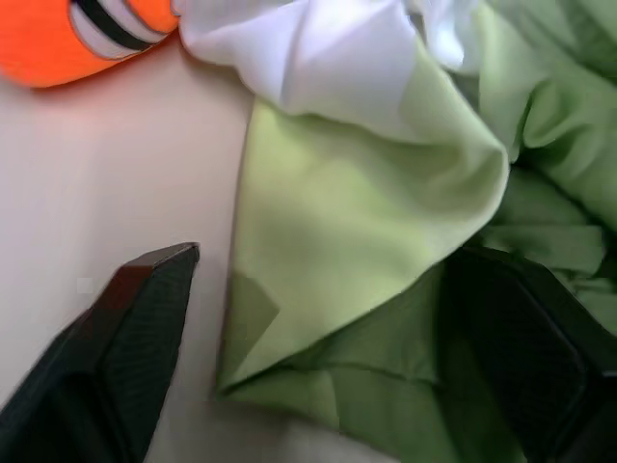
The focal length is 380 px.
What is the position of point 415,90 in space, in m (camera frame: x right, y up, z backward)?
(0.024, 0.030, -0.080)

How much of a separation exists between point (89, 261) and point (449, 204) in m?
0.09

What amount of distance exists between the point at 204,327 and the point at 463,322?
0.06m

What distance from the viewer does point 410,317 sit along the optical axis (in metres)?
0.09

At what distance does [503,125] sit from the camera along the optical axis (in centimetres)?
8.8

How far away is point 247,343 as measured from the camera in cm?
8.6

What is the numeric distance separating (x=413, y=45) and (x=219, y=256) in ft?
0.23

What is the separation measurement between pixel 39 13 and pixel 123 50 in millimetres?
22

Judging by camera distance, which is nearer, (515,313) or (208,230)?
(515,313)

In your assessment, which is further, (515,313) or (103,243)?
(103,243)

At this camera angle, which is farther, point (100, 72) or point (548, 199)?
point (100, 72)

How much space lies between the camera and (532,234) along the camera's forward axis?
8.9 centimetres

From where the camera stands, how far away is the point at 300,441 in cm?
8.2

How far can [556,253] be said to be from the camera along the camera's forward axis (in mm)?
88

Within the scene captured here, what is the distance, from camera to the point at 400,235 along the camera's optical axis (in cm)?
8.3

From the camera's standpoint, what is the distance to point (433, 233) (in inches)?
3.19

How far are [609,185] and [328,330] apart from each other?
0.07m

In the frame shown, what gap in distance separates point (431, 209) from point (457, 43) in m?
0.04

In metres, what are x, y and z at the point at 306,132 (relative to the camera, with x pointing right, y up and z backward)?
(0.001, 0.027, -0.103)

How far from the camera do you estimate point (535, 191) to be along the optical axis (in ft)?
0.30

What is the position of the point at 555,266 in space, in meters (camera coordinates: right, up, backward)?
(0.059, -0.008, -0.088)
